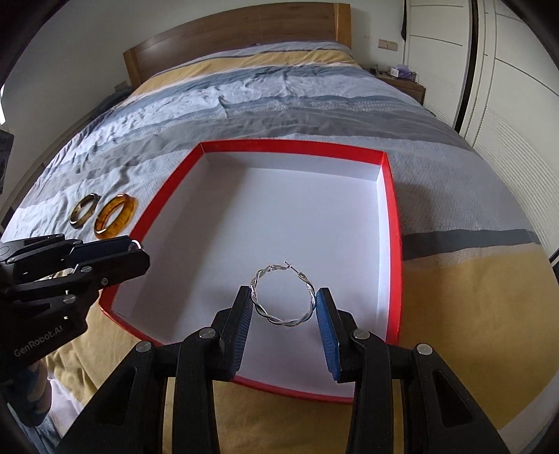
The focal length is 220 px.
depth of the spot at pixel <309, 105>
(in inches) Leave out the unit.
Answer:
14.9
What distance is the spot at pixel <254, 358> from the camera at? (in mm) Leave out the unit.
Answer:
128
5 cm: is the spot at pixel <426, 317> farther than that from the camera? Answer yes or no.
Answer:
yes
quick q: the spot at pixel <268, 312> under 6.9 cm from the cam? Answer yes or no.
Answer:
no
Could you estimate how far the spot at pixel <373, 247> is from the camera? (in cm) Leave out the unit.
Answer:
16.7
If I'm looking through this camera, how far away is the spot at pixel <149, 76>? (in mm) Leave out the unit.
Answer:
1164
